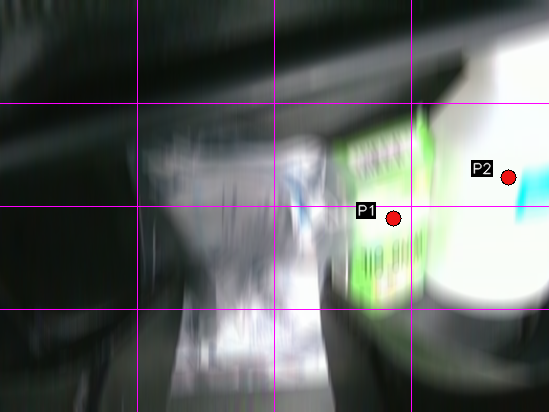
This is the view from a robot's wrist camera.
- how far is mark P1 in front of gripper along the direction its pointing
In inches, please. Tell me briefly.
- Mark P1: 0.2 inches.
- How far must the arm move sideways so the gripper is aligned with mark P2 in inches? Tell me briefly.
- 2.9 inches to the right, roughly.
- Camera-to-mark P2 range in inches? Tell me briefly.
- Around 4.6 inches.
